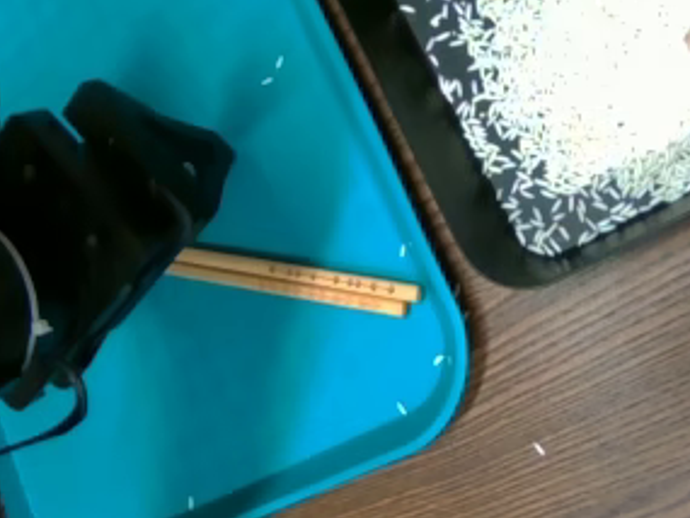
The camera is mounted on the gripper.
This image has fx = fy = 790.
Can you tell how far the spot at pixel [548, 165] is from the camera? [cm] 30.3 cm
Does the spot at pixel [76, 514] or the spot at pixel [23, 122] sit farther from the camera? The spot at pixel [76, 514]
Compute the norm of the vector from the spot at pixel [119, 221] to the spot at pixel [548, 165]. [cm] 16.1 cm
